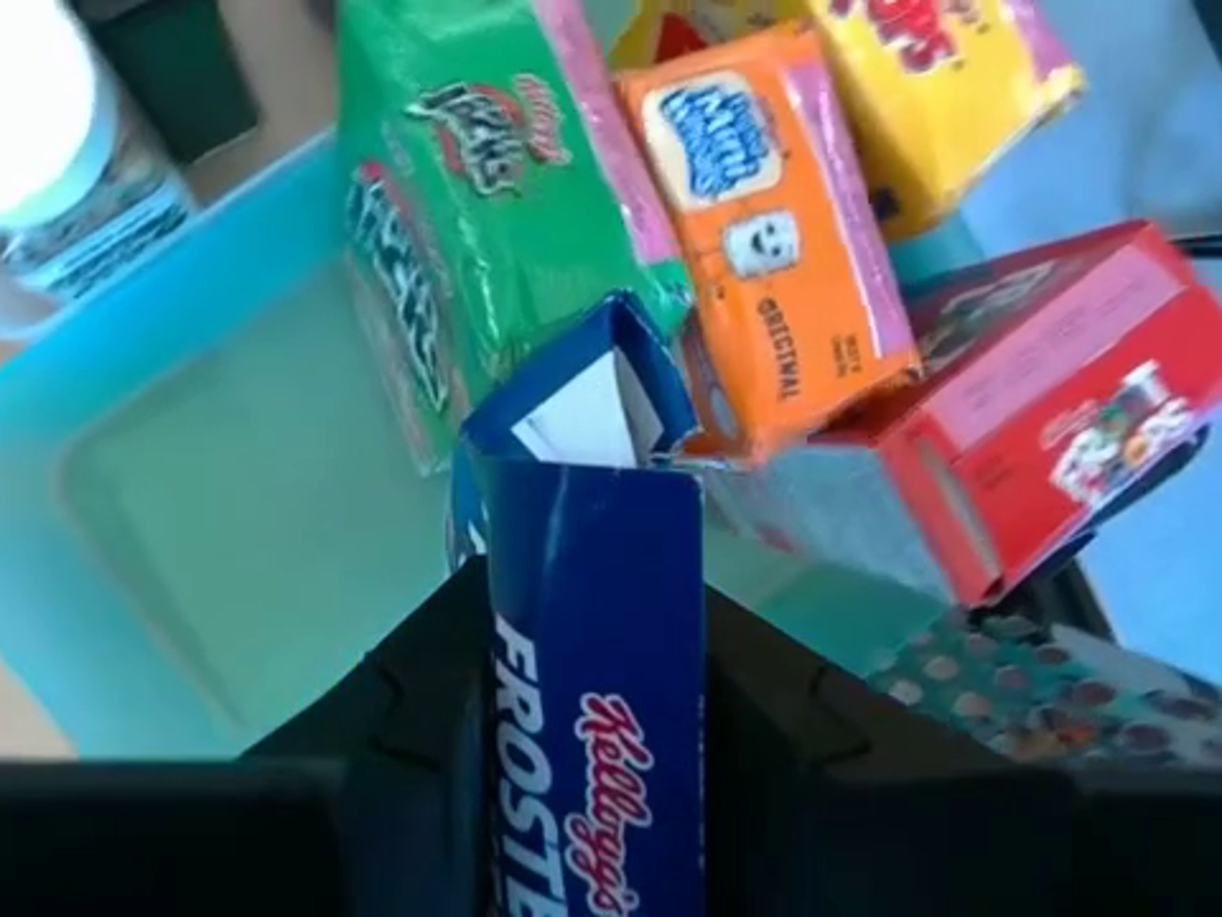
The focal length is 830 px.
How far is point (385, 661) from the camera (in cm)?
7.4
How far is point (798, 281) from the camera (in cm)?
14.4
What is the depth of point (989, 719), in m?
0.20
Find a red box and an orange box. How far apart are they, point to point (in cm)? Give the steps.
Red box: pixel (1088, 355), depth ~ 15.0 cm
Orange box: pixel (798, 342), depth ~ 14.4 cm
Gap across the image ~ 5.6 cm
Depth gap = 15.0 - 14.4 = 0.6 cm
Distance = sqrt(gap across the image**2 + depth gap**2) = sqrt(5.6**2 + 0.6**2) = 5.6 cm
